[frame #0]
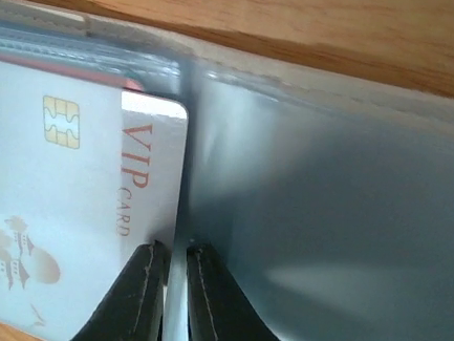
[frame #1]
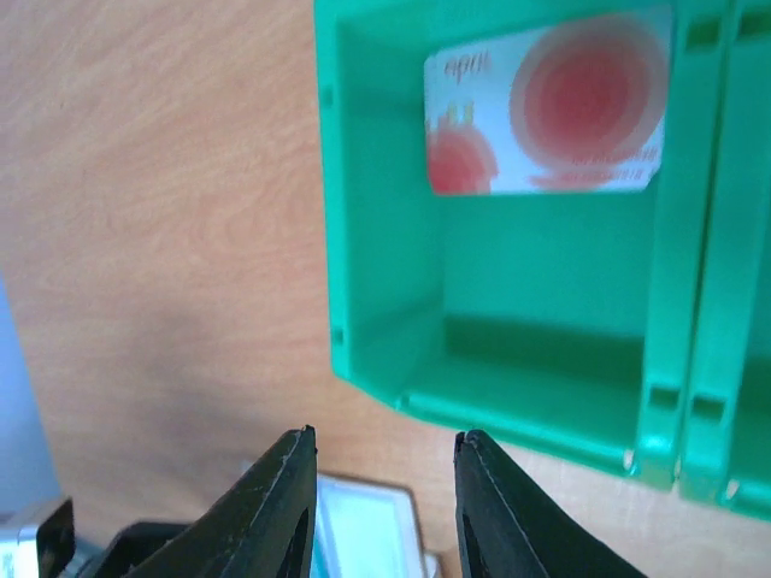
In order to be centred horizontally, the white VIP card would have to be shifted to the left.
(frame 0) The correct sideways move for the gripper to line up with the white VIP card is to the left.
